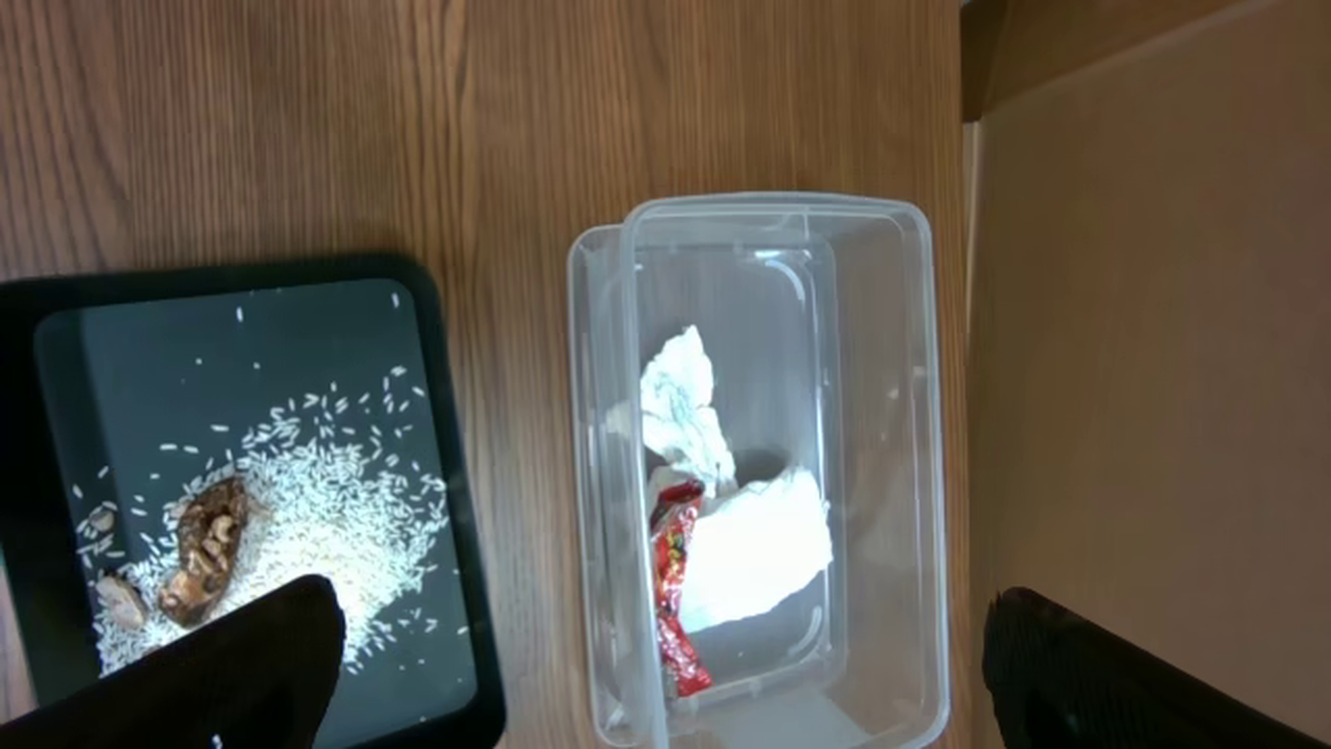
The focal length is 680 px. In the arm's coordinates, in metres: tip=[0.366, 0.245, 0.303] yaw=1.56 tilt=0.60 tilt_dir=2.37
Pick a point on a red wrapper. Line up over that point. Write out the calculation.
Red wrapper: at (681, 498)
Spot straight below the gripper: (427, 418)
Gap right in the picture ≈ 0.130 m
Gap up in the picture ≈ -0.044 m
Picture right, in the arm's axes = (cos(yaw), sin(yaw)) = (cos(1.56), sin(1.56)) = (0.011, 1.000)
Picture up, in the arm's axes = (-sin(yaw), cos(yaw)) = (-1.000, 0.011)
Move = gap right × picture right + gap up × picture up = 0.130 × (0.011, 1.000) + (-0.044) × (-1.000, 0.011) = (0.045, 0.130) m
Target = tip + move = (0.366, 0.245) + (0.045, 0.130) = (0.411, 0.375) m
Length of the move = √(0.045² + 0.130²) = 0.138 m
Lined up already (within 0.02 m)? 0.138 ≥ 0.02, so no
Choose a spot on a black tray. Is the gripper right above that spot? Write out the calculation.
Black tray: at (335, 292)
Spot straight below the gripper: (427, 418)
Gap right in the picture ≈ -0.046 m
Gap up in the picture ≈ 0.069 m
Picture right, in the arm's axes = (cos(yaw), sin(yaw)) = (cos(1.56), sin(1.56)) = (0.011, 1.000)
Picture up, in the arm's axes = (-sin(yaw), cos(yaw)) = (-1.000, 0.011)
Move = gap right × picture right + gap up × picture up = -0.046 × (0.011, 1.000) + 0.069 × (-1.000, 0.011) = (-0.070, -0.045) m
Target = tip + move = (0.366, 0.245) + (-0.070, -0.045) = (0.296, 0.200) m
Length of the move = √((-0.070)² + (-0.045)²) = 0.083 m
Lined up (within 0.02 m)? 0.083 ≥ 0.02, so no
